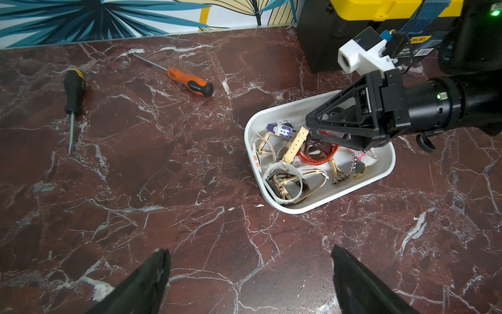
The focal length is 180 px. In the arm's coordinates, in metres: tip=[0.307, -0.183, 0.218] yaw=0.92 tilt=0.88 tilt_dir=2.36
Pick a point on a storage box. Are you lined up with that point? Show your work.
Storage box: pixel (251, 130)
Spot straight below the gripper: (230, 242)
Error right in the image: about 0.024 m
Error up in the image: about 0.159 m
Image right, in the arm's axes = (cos(yaw), sin(yaw)) = (cos(0.92), sin(0.92)) = (0.606, 0.796)
Image up, in the arm's axes = (-sin(yaw), cos(yaw)) = (-0.796, 0.606)
Move = error right * image right + error up * image up = 0.024 * (0.606, 0.796) + 0.159 * (-0.796, 0.606) = (-0.112, 0.115) m
Goal = tip + move = (0.307, -0.183) + (-0.112, 0.115) = (0.195, -0.068) m
Length of the move = sqrt((-0.112)^2 + 0.115^2) = 0.161 m
Lined up (within 0.02 m)? 0.161 >= 0.02, so no
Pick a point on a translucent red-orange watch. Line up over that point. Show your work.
Translucent red-orange watch: pixel (324, 158)
Spot straight below the gripper: (230, 242)
Error right in the image: about 0.166 m
Error up in the image: about 0.132 m
Image right, in the arm's axes = (cos(yaw), sin(yaw)) = (cos(0.92), sin(0.92)) = (0.606, 0.796)
Image up, in the arm's axes = (-sin(yaw), cos(yaw)) = (-0.796, 0.606)
Move = error right * image right + error up * image up = 0.166 * (0.606, 0.796) + 0.132 * (-0.796, 0.606) = (-0.004, 0.212) m
Goal = tip + move = (0.307, -0.183) + (-0.004, 0.212) = (0.303, 0.029) m
Length of the move = sqrt((-0.004)^2 + 0.212^2) = 0.212 m
Lined up before the move (within 0.02 m)? 0.212 >= 0.02, so no
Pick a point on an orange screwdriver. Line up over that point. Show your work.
Orange screwdriver: pixel (190, 83)
Spot straight below the gripper: (230, 242)
Error right in the image: about -0.092 m
Error up in the image: about 0.267 m
Image right, in the arm's axes = (cos(yaw), sin(yaw)) = (cos(0.92), sin(0.92)) = (0.606, 0.796)
Image up, in the arm's axes = (-sin(yaw), cos(yaw)) = (-0.796, 0.606)
Move = error right * image right + error up * image up = -0.092 * (0.606, 0.796) + 0.267 * (-0.796, 0.606) = (-0.268, 0.089) m
Goal = tip + move = (0.307, -0.183) + (-0.268, 0.089) = (0.039, -0.094) m
Length of the move = sqrt((-0.268)^2 + 0.089^2) = 0.282 m
Lined up before the move (within 0.02 m)? 0.282 >= 0.02, so no
